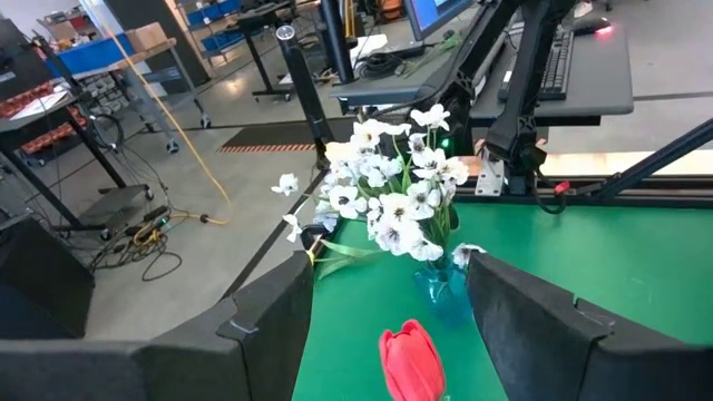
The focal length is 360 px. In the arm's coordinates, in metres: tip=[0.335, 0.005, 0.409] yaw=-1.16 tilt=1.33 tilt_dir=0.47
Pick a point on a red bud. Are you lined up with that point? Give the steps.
Red bud: pixel (411, 360)
Going straight down, the gripper lands: below the image
Error right in the image ≈ -0.006 m
Error up in the image ≈ 0.032 m
Image right, in the arm's axes = (cos(yaw), sin(yaw)) = (cos(-1.16), sin(-1.16)) = (0.399, -0.917)
Image up, in the arm's axes = (-sin(yaw), cos(yaw)) = (0.917, 0.399)
Move = error right × image right + error up × image up = -0.006 × (0.399, -0.917) + 0.032 × (0.917, 0.399) = (0.027, 0.018) m
New position = tip + move = (0.335, 0.005) + (0.027, 0.018) = (0.362, 0.023) m
Distance to move = √(0.027² + 0.018²) = 0.032 m
Lined up (within 0.02 m)? 0.032 ≥ 0.02, so no
